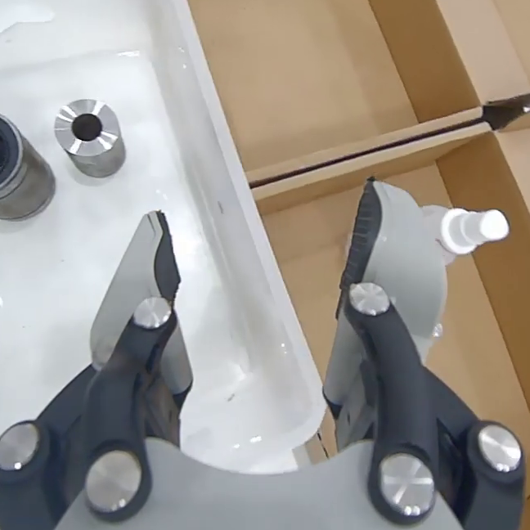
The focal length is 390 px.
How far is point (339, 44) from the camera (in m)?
0.36
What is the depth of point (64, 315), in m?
0.26
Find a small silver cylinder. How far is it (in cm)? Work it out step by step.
Pixel: (85, 125)
Edge pixels: (77, 100), (103, 176)
Apparent span = sqrt((103 - 77)^2 + (176 - 100)^2) = 80 px
True span: about 5.3 cm
Depth = focal length * true span / apparent span = 390 * 5.3 / 80 = 25.8 cm
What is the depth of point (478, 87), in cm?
30.7
